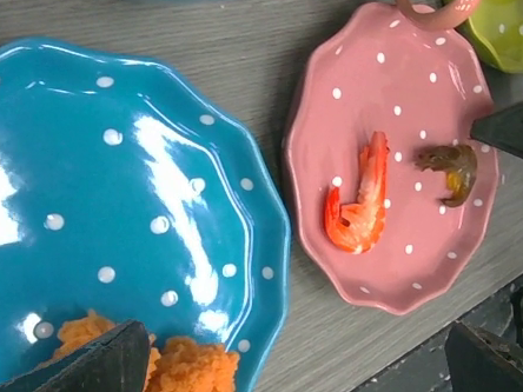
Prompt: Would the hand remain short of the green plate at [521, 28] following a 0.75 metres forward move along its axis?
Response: Nope

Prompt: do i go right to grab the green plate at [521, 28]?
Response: Yep

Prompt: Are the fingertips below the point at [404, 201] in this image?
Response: Yep

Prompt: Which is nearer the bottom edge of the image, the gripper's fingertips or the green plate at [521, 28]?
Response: The gripper's fingertips

